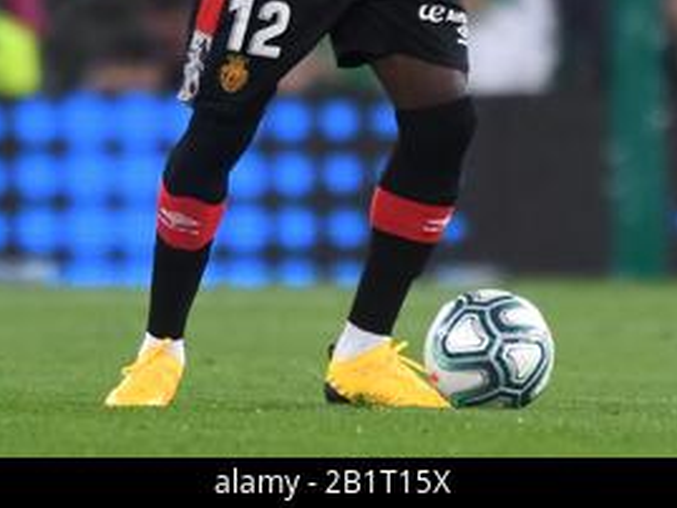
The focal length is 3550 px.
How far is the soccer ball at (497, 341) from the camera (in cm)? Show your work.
Endpoints: (422, 350), (555, 349)
True size ≈ 31.9 cm
Size in pixels = √((555 − 422)² + (350 − 349)²) = 133 px
Depth = focal length × true size / size in pixels = 3550 × 31.9 / 133 = 851.5 cm
